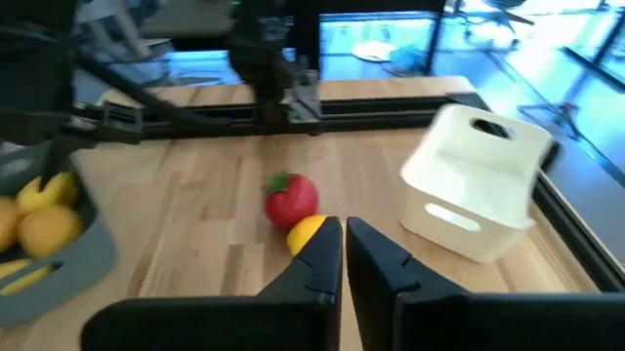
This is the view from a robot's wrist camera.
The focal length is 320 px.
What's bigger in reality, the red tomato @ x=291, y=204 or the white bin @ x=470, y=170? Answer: the white bin
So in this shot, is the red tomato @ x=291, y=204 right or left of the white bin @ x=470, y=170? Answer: left
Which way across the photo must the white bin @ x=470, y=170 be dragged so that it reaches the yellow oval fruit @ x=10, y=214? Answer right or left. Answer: left
